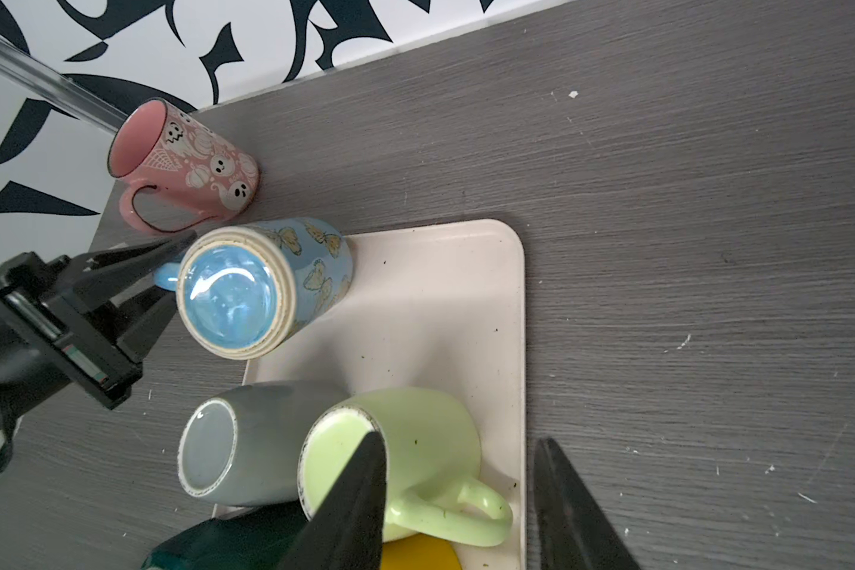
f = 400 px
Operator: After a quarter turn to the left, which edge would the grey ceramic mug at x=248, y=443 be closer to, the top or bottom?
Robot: bottom
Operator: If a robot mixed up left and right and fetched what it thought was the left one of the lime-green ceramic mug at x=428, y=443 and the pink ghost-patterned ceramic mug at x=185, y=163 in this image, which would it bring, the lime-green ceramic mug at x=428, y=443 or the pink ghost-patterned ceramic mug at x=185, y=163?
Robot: the lime-green ceramic mug
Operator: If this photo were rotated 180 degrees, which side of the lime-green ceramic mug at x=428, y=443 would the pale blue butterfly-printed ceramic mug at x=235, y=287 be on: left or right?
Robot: right
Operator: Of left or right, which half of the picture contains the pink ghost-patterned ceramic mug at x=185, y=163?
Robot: left
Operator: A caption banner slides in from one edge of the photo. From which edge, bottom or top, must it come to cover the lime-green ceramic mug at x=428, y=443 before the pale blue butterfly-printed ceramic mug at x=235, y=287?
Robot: bottom
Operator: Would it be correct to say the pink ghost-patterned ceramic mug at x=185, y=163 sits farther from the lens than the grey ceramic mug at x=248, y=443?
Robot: yes
